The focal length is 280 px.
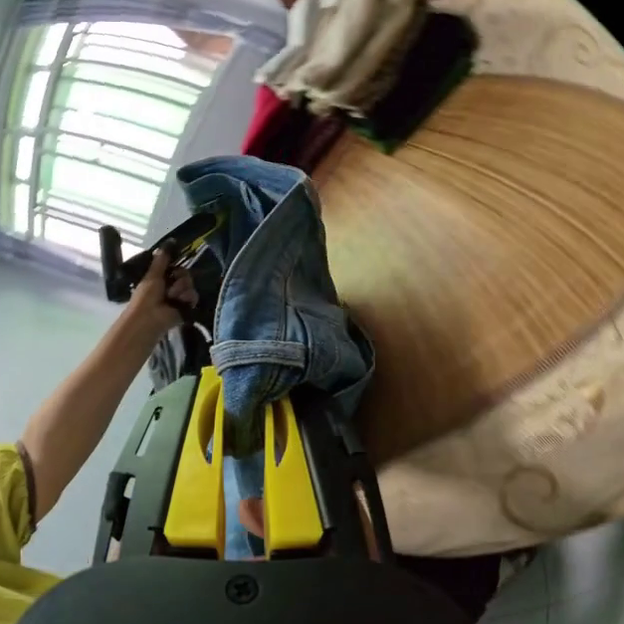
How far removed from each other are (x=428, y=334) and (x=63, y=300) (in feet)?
9.34

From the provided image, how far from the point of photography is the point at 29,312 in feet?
5.19

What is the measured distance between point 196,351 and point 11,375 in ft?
5.93

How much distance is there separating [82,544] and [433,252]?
2.19 metres

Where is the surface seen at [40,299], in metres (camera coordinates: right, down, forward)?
(-2.373, -0.285, 1.730)

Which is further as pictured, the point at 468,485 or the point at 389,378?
the point at 389,378

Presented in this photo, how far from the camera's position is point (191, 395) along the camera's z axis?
0.291 ft

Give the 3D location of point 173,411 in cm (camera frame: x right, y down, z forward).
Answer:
(-4.6, 3.2, 8.0)

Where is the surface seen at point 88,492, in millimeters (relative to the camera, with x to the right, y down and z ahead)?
(-1446, 1122, 1137)

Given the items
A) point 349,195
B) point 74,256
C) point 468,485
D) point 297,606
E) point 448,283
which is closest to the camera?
point 297,606

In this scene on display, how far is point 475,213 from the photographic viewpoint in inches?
10.79

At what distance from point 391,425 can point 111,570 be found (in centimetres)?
24.8

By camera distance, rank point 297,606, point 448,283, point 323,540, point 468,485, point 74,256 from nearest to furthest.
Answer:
point 297,606, point 323,540, point 468,485, point 448,283, point 74,256

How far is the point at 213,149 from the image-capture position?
1832mm

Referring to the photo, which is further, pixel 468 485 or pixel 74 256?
pixel 74 256

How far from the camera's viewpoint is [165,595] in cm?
2.7

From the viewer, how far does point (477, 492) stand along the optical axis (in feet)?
0.52

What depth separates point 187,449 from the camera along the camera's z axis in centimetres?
6.8

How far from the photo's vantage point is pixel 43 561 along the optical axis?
62.0 centimetres

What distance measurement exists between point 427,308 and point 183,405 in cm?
25.2

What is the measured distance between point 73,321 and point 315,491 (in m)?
2.71

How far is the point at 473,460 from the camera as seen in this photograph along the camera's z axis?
0.558 ft

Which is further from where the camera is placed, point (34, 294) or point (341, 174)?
point (34, 294)
